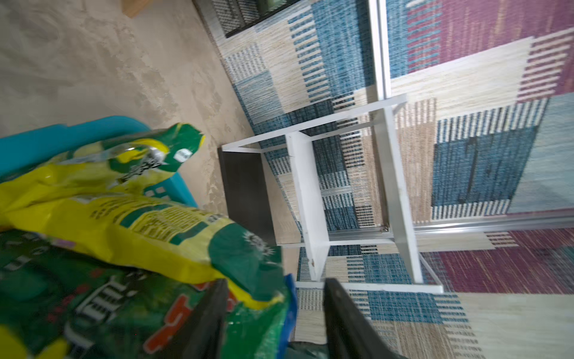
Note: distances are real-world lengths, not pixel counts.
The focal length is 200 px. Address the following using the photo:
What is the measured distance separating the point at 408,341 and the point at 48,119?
12.85 inches

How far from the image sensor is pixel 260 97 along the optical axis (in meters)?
0.618

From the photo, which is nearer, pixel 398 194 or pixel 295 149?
pixel 398 194

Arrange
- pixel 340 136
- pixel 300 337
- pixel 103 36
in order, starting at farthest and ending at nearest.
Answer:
pixel 300 337, pixel 340 136, pixel 103 36

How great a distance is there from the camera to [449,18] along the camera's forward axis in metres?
0.417

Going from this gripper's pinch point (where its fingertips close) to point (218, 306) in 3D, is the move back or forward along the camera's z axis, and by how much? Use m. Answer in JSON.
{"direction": "back", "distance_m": 0.024}

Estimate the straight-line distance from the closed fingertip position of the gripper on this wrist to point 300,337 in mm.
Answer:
770

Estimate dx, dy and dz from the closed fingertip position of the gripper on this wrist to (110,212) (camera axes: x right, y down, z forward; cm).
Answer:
(-10.3, -2.8, 2.8)

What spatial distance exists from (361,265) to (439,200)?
354 millimetres

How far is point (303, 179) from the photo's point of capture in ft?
1.363

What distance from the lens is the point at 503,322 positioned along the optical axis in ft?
1.757

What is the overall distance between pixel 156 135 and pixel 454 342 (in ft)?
2.715

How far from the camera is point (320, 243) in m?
0.459

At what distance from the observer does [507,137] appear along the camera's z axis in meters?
0.510

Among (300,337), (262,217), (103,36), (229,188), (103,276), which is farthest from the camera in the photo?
(300,337)

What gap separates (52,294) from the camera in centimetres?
10.4

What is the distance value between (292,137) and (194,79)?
9.53 inches

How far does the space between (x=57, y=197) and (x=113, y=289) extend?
0.069m

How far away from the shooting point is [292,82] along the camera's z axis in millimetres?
575

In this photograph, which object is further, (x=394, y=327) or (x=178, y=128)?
(x=178, y=128)

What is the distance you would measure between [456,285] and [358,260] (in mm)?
300

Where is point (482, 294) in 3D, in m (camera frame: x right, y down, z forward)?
(0.611, 0.333, 0.594)

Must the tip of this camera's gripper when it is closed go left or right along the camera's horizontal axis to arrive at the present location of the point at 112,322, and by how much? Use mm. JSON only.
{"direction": "left", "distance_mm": 82}

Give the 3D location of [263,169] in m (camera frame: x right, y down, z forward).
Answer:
(-0.045, -0.014, 0.641)

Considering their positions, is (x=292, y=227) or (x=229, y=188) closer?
(x=229, y=188)

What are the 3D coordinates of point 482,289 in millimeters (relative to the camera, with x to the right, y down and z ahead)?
(618, 324, 604)

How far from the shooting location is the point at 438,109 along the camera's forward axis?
0.516 metres
